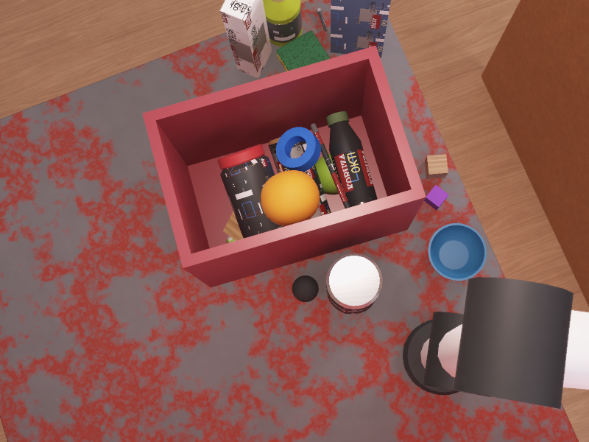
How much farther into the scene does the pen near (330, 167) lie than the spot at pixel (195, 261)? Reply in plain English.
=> The pen near (330, 167) sits 14.1 cm further back.
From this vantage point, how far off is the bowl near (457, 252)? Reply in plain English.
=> About 111.6 cm.
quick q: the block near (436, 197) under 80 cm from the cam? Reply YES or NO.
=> NO
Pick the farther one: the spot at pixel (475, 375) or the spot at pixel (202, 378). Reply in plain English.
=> It's the spot at pixel (202, 378).
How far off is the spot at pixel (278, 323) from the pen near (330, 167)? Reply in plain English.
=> 24.0 cm or so.
